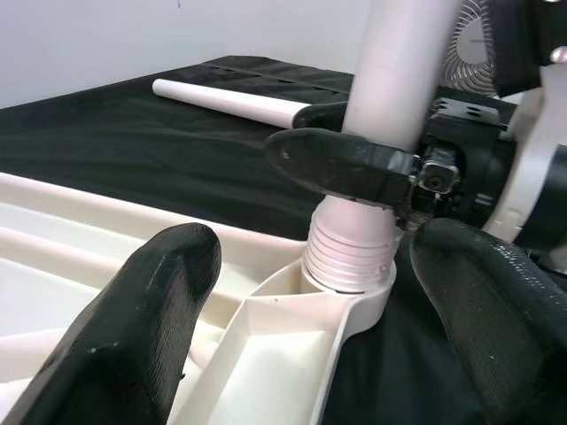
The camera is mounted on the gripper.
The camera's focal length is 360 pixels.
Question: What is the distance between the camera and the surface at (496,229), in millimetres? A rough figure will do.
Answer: about 132mm

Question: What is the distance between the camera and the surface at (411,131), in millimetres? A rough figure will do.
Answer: about 143mm

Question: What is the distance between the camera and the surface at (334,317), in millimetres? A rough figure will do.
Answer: about 188mm

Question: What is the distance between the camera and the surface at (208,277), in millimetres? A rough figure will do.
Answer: about 92mm

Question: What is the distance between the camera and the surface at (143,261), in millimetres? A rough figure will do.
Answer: about 71mm

